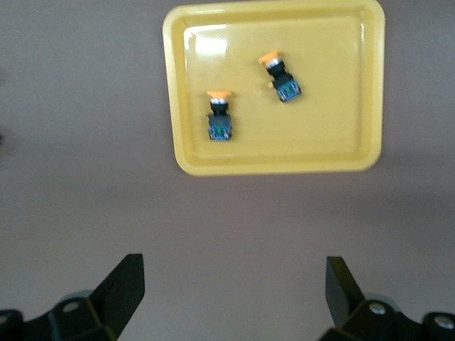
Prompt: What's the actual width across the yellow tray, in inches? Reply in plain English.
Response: Looks like 13.3 inches.

